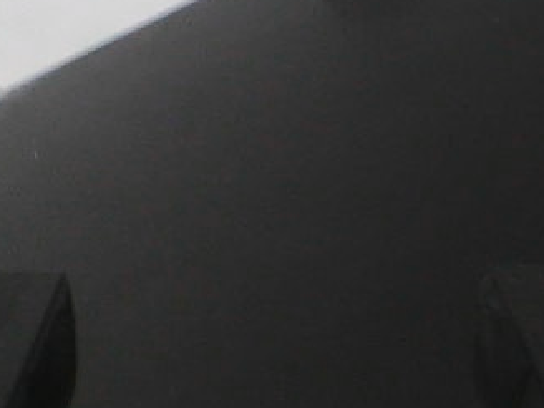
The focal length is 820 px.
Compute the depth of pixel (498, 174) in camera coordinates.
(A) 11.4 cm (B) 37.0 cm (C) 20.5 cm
(B) 37.0 cm
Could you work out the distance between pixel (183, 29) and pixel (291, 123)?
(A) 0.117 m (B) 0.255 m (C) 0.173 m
(B) 0.255 m
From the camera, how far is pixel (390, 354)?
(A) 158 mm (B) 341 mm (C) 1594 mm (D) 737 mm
(B) 341 mm
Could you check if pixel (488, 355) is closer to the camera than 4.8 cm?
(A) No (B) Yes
(A) No
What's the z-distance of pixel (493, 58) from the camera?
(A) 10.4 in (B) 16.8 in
(B) 16.8 in
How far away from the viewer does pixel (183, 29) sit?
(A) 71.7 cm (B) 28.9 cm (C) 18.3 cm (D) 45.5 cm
(A) 71.7 cm
